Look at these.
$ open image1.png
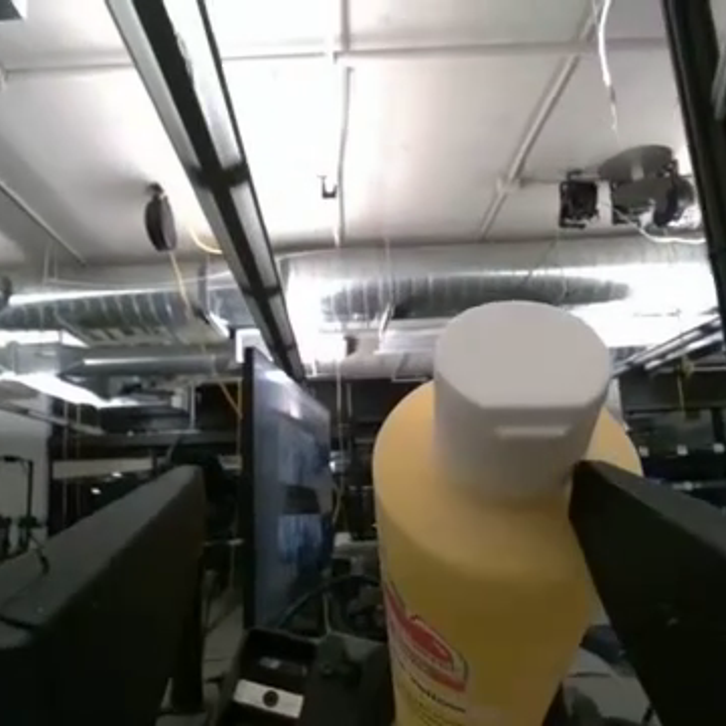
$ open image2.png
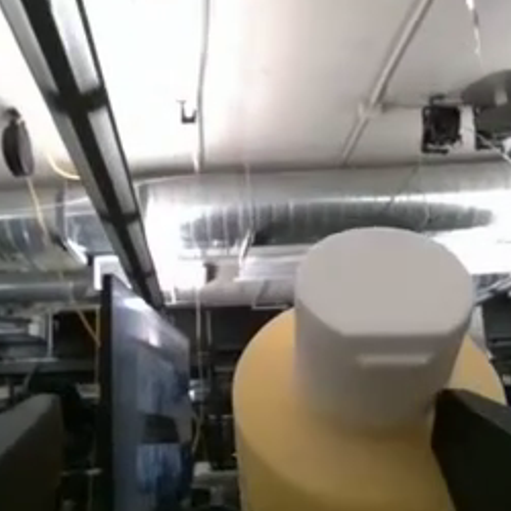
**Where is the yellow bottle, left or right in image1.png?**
Right

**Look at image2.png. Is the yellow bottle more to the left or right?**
Right

